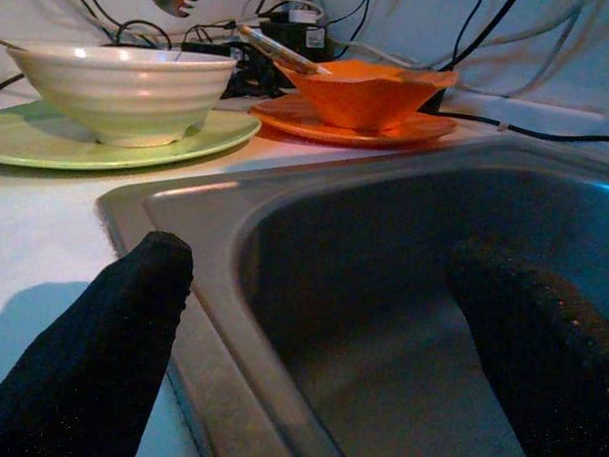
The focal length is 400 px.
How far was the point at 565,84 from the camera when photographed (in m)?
0.432

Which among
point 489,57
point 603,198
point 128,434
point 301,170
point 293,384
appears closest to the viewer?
point 128,434

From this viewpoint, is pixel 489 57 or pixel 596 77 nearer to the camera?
pixel 596 77

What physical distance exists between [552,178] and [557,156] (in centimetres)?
4.1

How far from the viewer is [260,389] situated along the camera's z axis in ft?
0.384

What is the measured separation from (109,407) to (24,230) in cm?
16.9

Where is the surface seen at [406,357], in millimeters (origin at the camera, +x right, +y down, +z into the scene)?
(95, 119, 366)

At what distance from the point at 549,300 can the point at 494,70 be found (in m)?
0.514

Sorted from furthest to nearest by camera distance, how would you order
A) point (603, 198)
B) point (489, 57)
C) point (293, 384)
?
1. point (489, 57)
2. point (603, 198)
3. point (293, 384)

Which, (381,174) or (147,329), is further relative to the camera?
(381,174)

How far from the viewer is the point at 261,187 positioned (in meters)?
0.258

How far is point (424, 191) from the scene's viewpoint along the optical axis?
0.333 m

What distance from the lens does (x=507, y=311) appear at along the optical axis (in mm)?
79

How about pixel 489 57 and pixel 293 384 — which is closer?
pixel 293 384

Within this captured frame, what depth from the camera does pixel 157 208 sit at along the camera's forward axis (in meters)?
0.218

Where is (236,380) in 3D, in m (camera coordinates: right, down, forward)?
(-0.020, 0.045, 0.116)

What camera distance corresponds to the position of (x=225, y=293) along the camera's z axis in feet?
0.516

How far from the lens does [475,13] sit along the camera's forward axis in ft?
1.553

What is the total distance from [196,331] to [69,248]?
0.089m

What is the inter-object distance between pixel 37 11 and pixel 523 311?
86.4cm

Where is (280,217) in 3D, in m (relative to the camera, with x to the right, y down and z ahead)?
(-0.015, -0.007, 0.246)

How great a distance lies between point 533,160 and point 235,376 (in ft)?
1.200

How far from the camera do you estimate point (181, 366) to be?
0.388 feet
